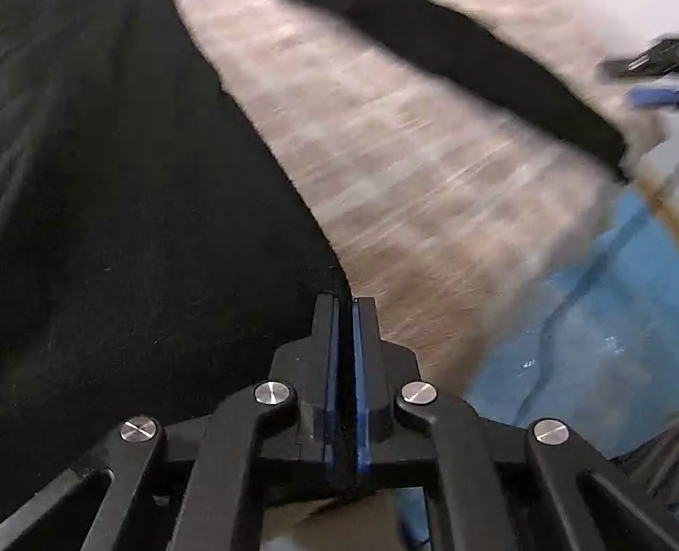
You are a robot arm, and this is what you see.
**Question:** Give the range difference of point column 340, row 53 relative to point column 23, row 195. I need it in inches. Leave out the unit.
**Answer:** 4.0

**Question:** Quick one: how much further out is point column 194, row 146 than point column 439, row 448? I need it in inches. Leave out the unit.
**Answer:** 4.5

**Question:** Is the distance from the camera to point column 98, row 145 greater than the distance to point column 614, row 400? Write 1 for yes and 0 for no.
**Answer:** 0

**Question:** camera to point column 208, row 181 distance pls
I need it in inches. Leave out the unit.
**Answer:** 6.9

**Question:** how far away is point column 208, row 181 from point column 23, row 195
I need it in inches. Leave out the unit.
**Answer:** 3.5

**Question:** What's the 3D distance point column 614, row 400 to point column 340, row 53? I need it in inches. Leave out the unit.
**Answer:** 26.9

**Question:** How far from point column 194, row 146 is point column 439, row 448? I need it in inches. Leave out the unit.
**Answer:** 6.6

